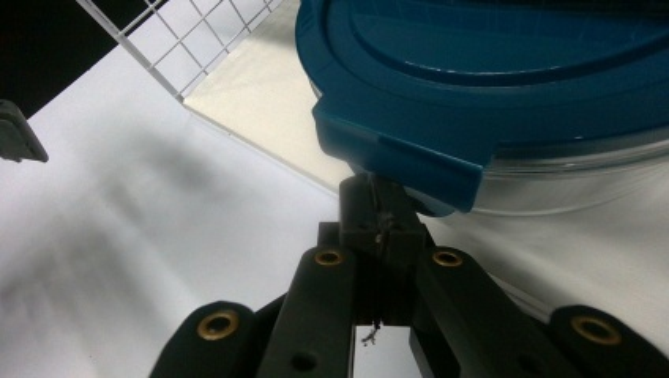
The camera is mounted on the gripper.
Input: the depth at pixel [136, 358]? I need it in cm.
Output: It's about 17.0 cm away.
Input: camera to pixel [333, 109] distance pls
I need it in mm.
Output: I'd estimate 96 mm.
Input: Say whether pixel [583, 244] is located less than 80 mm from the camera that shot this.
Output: no
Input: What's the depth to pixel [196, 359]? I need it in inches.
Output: 2.0 in or so.
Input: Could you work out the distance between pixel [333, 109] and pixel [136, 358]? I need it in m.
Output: Just about 0.164 m.
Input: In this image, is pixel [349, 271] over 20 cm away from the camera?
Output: no
